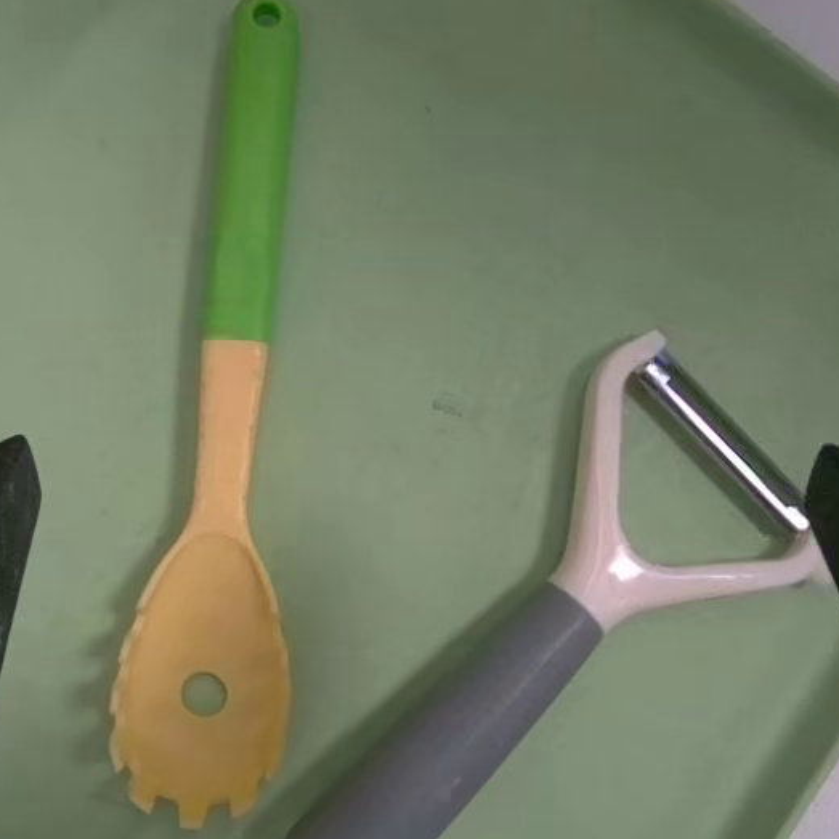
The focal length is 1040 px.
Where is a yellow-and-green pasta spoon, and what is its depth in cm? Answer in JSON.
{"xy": [230, 458], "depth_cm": 21.6}
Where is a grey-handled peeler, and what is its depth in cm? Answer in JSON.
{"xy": [515, 653], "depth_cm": 21.6}
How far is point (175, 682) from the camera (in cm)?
21.9
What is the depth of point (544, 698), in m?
0.217
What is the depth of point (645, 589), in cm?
22.1
